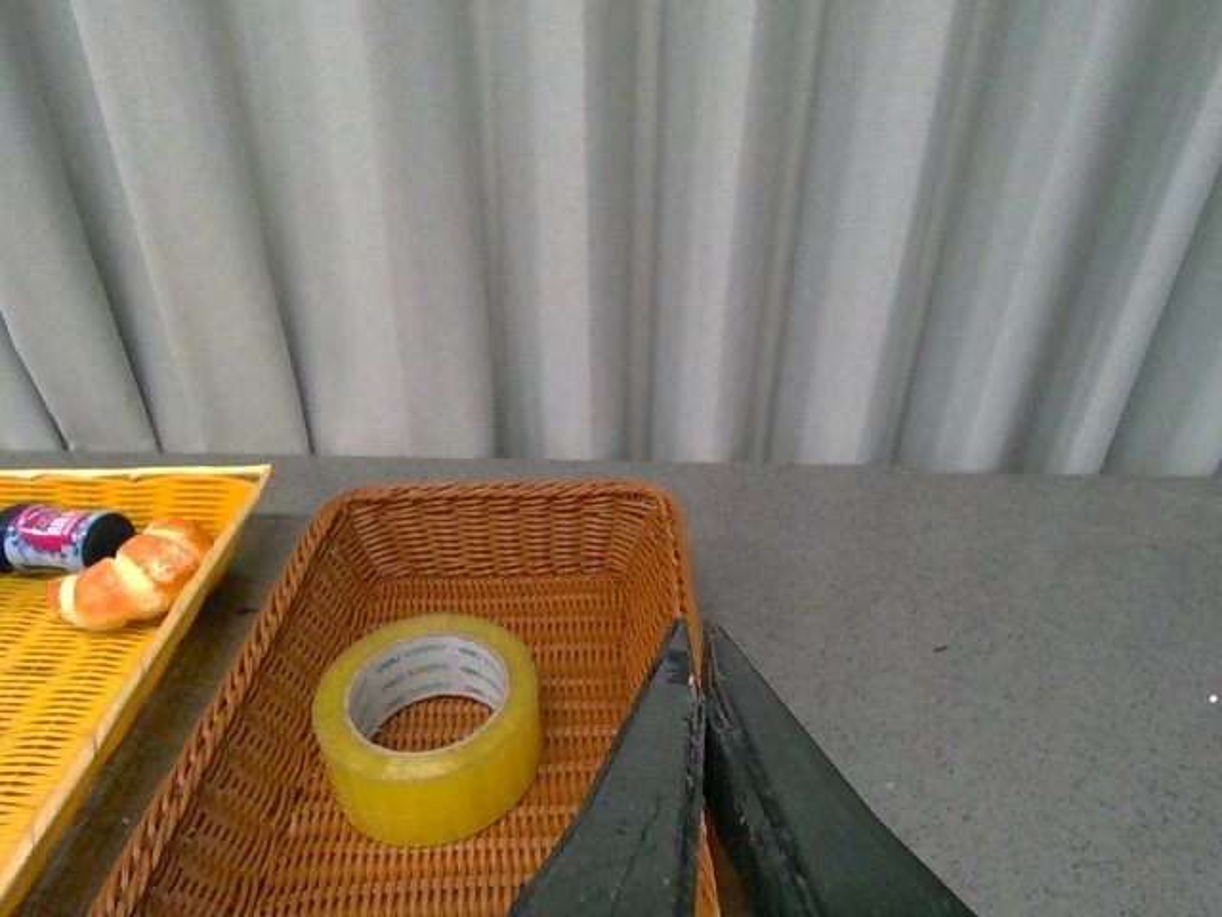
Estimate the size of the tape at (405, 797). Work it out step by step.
Physical size ≈ 11.7 cm
Edge pixels: (402, 620), (463, 835)
Size in the image = sqrt((463 - 402)^2 + (835 - 620)^2) = 223 px
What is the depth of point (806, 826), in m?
0.065
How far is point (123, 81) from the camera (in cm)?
52.5
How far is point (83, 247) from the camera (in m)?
0.612
